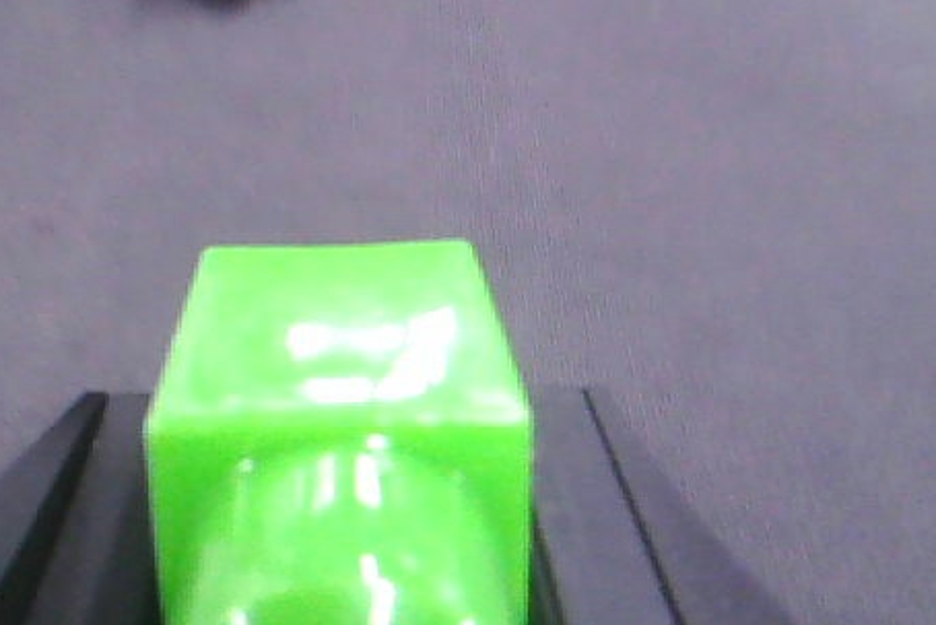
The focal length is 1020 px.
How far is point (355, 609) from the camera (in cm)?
7.8
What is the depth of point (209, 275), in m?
0.111
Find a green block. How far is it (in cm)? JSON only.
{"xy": [339, 428], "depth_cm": 8.9}
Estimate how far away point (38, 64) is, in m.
0.511
